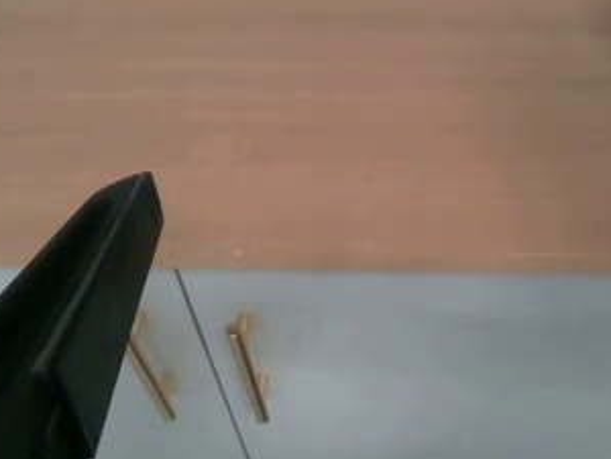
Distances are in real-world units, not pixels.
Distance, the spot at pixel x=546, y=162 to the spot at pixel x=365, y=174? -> Measured in 3D, the distance from the spot at pixel x=546, y=162 to the spot at pixel x=365, y=174 is 133 mm.
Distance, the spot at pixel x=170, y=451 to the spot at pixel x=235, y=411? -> Measured in 3D, the distance from the spot at pixel x=170, y=451 to the spot at pixel x=235, y=411 is 163 mm.
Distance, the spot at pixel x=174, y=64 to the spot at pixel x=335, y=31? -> Measured in 3D, the distance from the spot at pixel x=174, y=64 to the spot at pixel x=335, y=31 is 142 mm.
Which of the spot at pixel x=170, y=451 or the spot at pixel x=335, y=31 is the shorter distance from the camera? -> In the depth comparison of the spot at pixel x=170, y=451 and the spot at pixel x=335, y=31, the closer one is the spot at pixel x=335, y=31.
